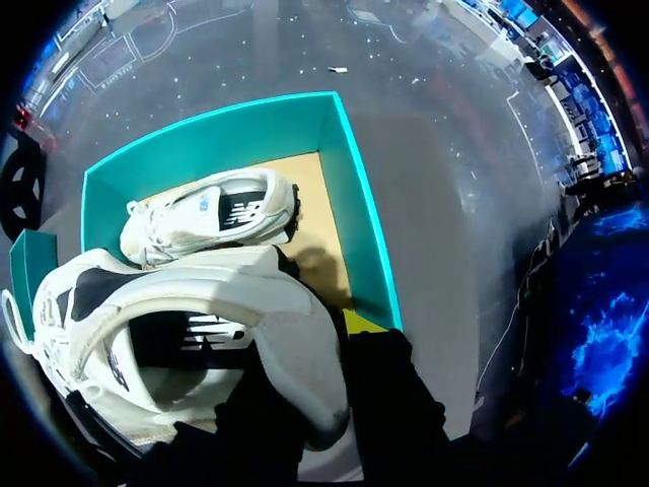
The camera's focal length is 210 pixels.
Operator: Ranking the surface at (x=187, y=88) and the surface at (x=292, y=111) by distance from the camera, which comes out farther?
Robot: surface at (x=187, y=88)
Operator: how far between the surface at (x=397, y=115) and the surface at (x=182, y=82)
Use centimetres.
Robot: 49.8
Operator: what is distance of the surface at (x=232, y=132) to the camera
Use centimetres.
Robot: 22.6
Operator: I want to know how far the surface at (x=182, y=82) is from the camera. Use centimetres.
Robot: 31.3
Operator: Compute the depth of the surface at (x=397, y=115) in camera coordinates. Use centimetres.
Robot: 39.3
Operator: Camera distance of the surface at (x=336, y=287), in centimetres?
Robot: 32.2
